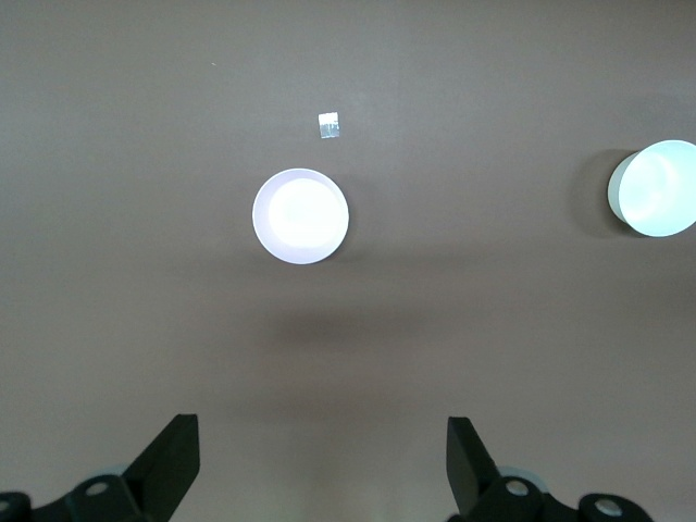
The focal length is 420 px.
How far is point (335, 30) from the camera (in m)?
0.517
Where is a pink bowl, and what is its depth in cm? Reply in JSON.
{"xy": [300, 215], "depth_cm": 56.7}
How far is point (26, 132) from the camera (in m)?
0.543
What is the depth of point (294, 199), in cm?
56.2
